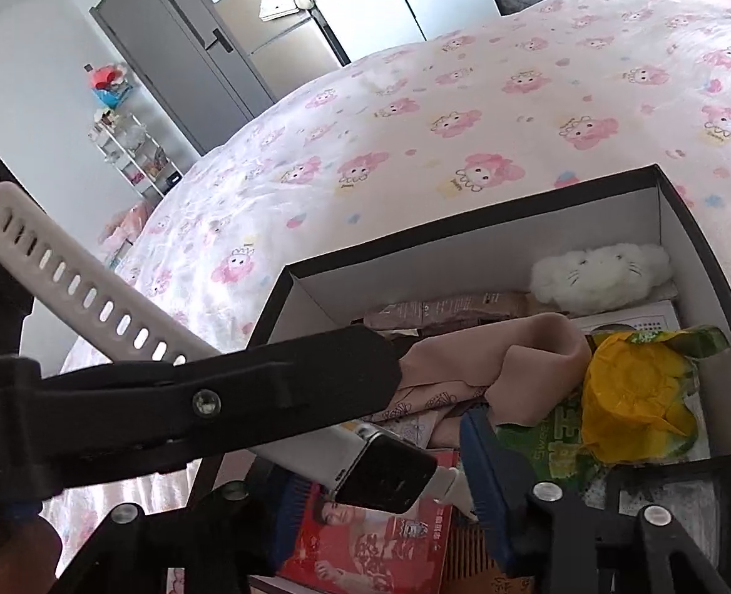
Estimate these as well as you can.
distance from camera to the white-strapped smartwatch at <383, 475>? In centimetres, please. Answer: 9.2 centimeters
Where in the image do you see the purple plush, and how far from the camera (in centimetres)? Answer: The camera can't see the purple plush from here.
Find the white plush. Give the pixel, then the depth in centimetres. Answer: <602, 276>, 20.1 centimeters
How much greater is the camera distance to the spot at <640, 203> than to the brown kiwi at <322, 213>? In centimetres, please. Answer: I can't find the brown kiwi in this picture.
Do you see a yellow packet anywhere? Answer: yes
